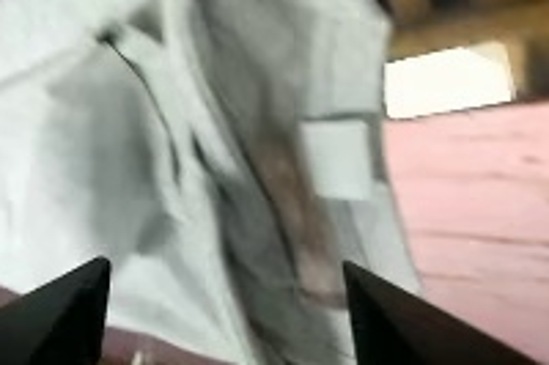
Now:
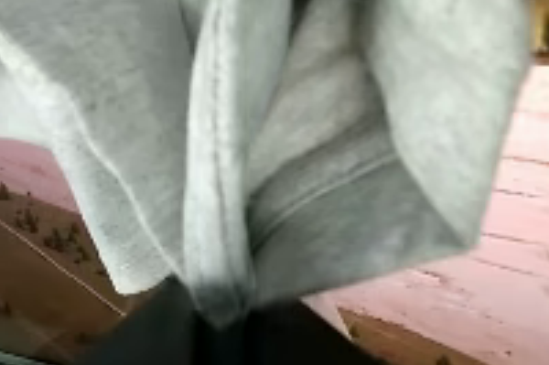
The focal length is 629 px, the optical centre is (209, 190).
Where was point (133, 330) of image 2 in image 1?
on the gripper
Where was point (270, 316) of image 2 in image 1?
on the gripper
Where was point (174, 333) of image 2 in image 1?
on the gripper
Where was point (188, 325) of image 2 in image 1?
on the gripper
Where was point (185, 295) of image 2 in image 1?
on the gripper
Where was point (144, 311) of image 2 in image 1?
on the gripper
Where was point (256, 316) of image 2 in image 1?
on the gripper
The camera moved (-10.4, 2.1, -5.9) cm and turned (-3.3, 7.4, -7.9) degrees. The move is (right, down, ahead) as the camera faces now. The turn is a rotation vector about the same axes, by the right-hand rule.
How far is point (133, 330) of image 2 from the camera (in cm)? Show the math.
Same point in image 1: it moves with the camera, so can't triangulate
Depth by eye ≈ 12.0 cm
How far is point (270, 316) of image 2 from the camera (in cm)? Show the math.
Same point in image 1: it moves with the camera, so can't triangulate
Depth by eye ≈ 12.6 cm
